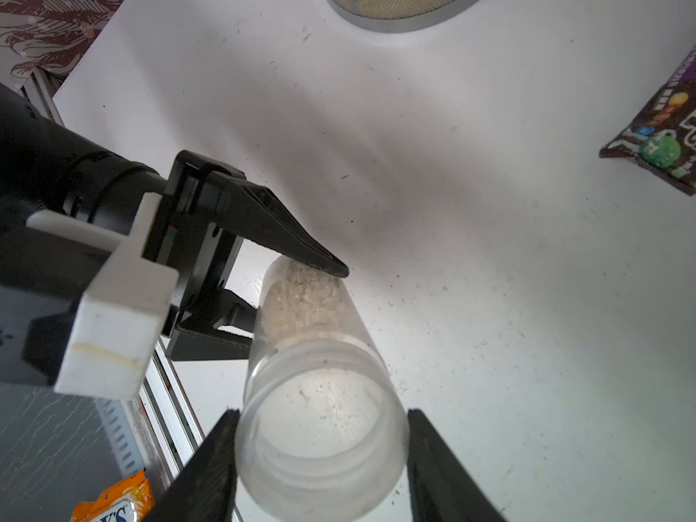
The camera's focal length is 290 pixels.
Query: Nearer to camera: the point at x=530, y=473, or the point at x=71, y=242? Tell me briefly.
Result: It's the point at x=71, y=242.
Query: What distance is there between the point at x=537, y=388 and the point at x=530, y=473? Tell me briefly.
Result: It comes to 2.4 inches.
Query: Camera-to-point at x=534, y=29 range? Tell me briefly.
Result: About 10.4 inches.
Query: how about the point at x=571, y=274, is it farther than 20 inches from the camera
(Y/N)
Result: N
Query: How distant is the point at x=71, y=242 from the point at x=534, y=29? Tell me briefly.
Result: roughly 13.9 inches
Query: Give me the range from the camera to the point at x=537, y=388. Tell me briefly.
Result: About 9.7 inches from the camera.
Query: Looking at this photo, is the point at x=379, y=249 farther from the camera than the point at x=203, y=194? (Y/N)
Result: Y
